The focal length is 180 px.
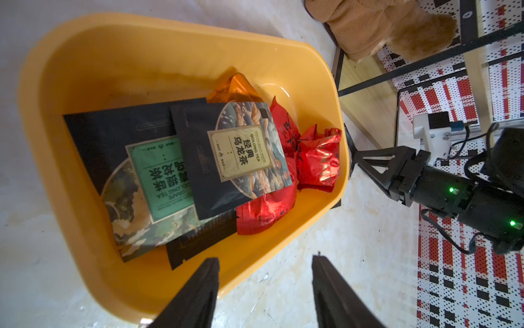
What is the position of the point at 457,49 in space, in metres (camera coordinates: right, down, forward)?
(0.207, -0.113, 0.196)

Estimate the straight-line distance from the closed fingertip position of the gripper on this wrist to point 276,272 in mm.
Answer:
158

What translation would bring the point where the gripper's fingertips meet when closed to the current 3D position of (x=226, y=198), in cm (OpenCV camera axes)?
(-2.8, -2.5, 4.3)

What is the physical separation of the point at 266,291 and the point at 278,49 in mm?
250

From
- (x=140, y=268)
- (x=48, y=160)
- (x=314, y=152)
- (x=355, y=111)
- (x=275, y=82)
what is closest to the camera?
(x=48, y=160)

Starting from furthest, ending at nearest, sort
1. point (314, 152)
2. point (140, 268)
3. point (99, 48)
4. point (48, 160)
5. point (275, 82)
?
point (275, 82)
point (314, 152)
point (140, 268)
point (99, 48)
point (48, 160)

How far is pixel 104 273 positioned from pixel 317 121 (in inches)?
9.07

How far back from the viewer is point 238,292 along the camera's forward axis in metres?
0.198

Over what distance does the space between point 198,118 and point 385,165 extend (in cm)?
34.7

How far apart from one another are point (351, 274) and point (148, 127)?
0.386 m

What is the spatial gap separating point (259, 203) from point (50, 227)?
0.142m

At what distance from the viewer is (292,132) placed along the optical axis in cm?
21.6

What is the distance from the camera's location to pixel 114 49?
0.362 feet

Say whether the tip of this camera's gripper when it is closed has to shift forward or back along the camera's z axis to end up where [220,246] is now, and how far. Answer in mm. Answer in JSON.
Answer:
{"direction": "forward", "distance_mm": 61}

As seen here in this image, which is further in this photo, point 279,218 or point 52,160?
point 279,218

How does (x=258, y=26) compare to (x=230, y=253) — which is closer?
(x=230, y=253)

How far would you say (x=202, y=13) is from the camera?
0.192m

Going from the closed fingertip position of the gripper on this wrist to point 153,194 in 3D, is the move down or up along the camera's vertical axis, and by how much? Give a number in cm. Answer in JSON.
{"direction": "up", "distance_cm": 3.0}

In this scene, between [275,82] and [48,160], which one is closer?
[48,160]

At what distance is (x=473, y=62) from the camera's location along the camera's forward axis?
204 mm

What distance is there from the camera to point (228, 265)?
0.440ft

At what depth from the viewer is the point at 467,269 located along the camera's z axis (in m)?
0.543

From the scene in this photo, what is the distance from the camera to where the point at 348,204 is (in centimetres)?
34.4

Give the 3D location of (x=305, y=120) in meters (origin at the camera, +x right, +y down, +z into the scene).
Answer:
(0.055, -0.052, 0.247)

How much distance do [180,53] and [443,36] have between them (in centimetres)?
38.7

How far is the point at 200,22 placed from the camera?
0.190m

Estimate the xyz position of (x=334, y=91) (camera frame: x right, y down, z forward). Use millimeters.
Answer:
(83, -77, 216)
